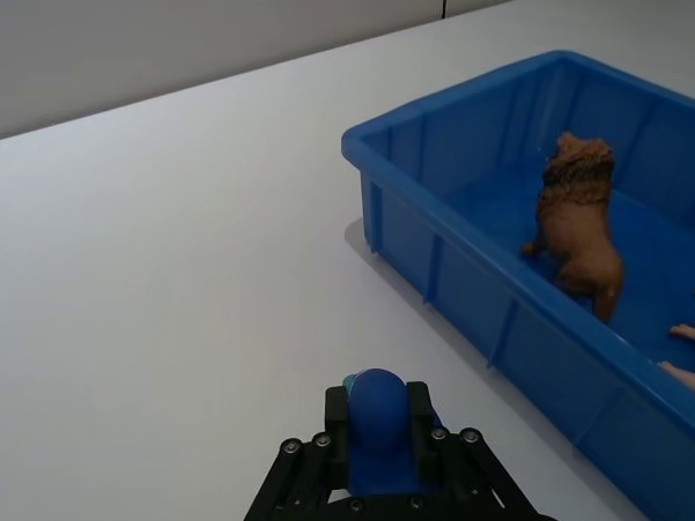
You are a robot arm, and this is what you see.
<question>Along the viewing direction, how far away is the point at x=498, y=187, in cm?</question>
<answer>29.6 cm</answer>
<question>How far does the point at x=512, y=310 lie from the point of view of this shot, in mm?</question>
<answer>172 mm</answer>
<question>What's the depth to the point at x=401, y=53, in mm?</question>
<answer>449 mm</answer>
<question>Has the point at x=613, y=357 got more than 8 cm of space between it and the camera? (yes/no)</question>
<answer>yes</answer>
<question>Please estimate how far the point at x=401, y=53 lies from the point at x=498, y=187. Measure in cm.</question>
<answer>22.6 cm</answer>
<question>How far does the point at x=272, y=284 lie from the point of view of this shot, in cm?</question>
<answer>25.3 cm</answer>
